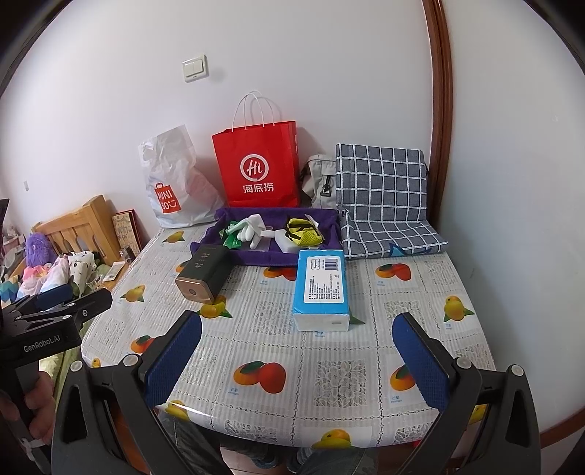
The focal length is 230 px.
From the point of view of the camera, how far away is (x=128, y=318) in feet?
1.311

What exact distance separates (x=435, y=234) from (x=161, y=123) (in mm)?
973

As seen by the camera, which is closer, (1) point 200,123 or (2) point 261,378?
(2) point 261,378

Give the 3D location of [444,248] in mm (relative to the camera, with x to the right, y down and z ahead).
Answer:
(374, 0, 486)

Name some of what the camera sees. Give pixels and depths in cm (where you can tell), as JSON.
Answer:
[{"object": "yellow-black pouch", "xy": [305, 232], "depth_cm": 50.2}, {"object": "purple tray", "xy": [205, 241]}, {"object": "blue tissue pack", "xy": [322, 287], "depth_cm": 37.5}, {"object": "dark tin", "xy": [205, 272], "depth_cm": 42.0}, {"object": "fruit-print table", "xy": [329, 376], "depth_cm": 30.3}]

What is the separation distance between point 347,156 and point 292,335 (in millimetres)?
458

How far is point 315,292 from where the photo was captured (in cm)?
36.6

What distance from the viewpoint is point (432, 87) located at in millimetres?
508

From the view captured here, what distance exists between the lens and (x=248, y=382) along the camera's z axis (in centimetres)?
30.2

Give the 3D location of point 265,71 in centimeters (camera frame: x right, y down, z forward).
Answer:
(-9.8, -55.1, 53.6)

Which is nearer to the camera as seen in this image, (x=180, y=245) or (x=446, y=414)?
(x=446, y=414)

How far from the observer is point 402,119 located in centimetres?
59.9

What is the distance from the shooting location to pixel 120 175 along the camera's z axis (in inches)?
29.39

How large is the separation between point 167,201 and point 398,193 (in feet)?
2.226

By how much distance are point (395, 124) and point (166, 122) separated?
0.804m

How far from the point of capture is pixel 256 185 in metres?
0.651

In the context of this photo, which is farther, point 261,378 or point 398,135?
point 398,135

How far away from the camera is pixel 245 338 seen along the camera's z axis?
366mm
